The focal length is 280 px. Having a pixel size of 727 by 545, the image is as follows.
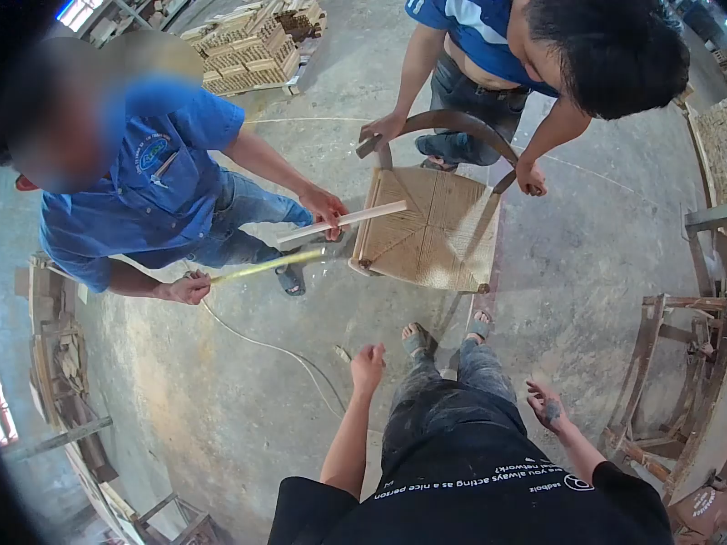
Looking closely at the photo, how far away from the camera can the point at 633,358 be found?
1163 millimetres

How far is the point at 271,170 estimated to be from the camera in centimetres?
61.8

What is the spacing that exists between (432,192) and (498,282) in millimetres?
684

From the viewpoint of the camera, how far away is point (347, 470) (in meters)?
0.410

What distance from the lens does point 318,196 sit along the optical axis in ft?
2.106

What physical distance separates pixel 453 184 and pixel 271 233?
42.75 inches

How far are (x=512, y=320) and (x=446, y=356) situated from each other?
1.364 ft

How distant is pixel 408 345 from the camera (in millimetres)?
1373

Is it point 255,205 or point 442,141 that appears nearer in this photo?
point 255,205

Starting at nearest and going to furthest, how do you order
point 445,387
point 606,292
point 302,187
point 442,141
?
1. point 445,387
2. point 302,187
3. point 442,141
4. point 606,292

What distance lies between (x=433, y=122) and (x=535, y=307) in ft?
3.799

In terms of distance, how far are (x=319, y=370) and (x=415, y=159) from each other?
1.291m

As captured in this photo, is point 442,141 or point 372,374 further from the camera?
point 442,141

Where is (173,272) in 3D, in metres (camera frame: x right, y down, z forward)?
(-1.480, -0.022, 1.788)

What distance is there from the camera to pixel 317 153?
153.3 centimetres

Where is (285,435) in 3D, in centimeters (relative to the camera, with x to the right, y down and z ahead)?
(-54.3, 106.4, 156.4)

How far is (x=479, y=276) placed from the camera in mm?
915

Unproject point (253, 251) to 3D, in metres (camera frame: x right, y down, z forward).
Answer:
(-0.448, -0.088, 1.064)

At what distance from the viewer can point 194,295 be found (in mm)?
599

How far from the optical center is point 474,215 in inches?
37.41

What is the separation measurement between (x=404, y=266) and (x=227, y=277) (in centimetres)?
60.6

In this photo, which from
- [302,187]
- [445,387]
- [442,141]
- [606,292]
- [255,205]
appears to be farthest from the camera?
[606,292]
